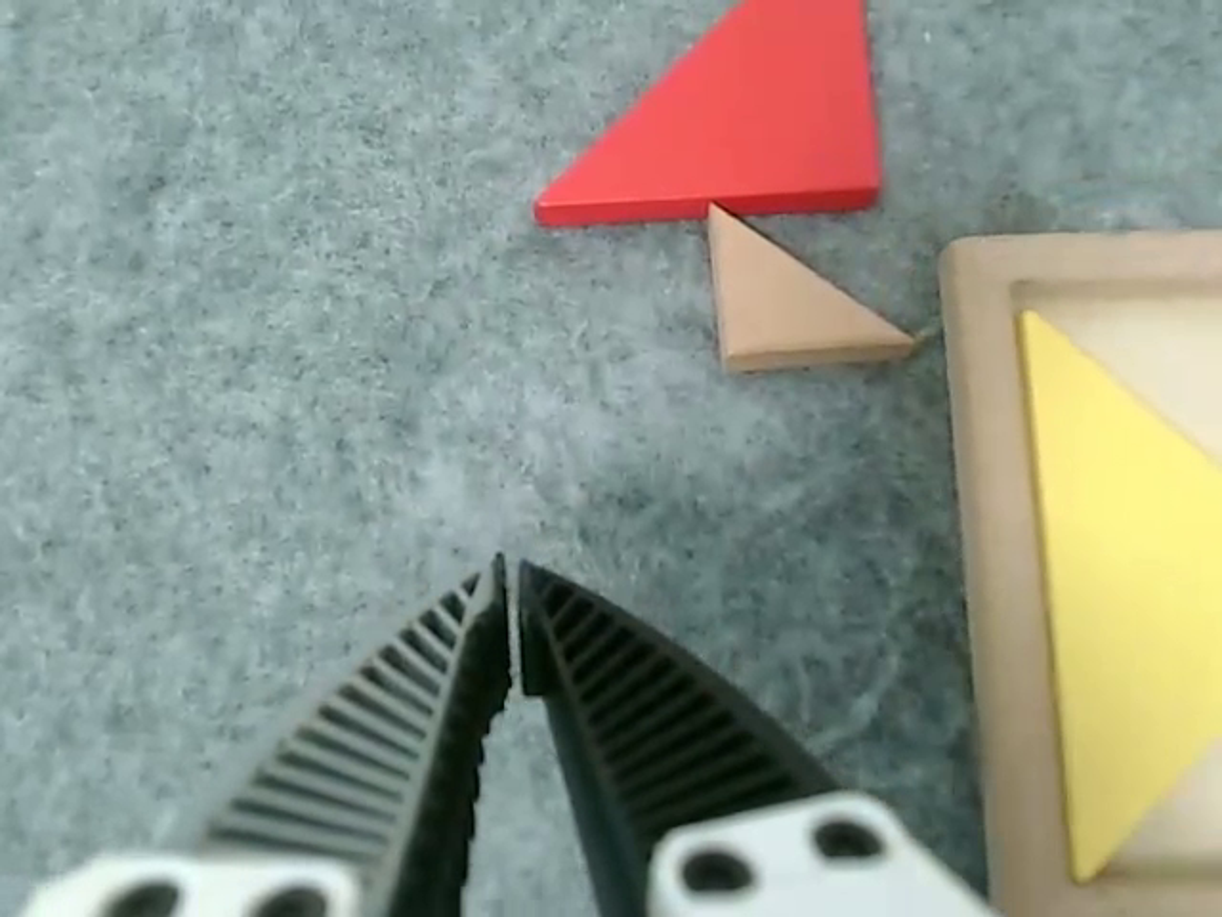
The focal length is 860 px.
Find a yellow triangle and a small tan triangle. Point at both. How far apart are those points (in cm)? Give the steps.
Yellow triangle: at (1131, 495), depth: about 15.1 cm
Small tan triangle: at (783, 319), depth: about 16.7 cm
Gap in the image plane: about 6.6 cm
Depth gap = 16.7 - 15.1 = 1.6 cm
Distance = sqrt(gap in the image plane^2 + depth gap^2) = sqrt(6.6^2 + 1.6^2) = 6.8 cm
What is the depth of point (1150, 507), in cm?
15.0
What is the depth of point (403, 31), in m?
0.198
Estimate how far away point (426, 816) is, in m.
0.082
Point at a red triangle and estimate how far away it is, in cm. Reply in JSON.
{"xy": [757, 125], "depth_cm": 17.6}
